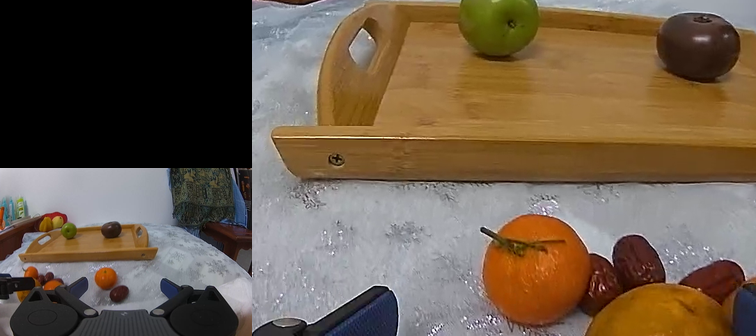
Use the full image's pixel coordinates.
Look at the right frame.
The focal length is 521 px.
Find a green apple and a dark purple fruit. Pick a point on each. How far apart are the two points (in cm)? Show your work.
Green apple: at (499, 15), depth: about 35.8 cm
Dark purple fruit: at (698, 47), depth: about 38.0 cm
Gap in the image plane: about 14.8 cm
Depth gap = 38.0 - 35.8 = 2.2 cm
Total distance = sqrt(gap in the image plane^2 + depth gap^2) = sqrt(14.8^2 + 2.2^2) = 15.0 cm
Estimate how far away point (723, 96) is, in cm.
37.9
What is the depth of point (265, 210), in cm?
21.6
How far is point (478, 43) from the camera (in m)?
0.368
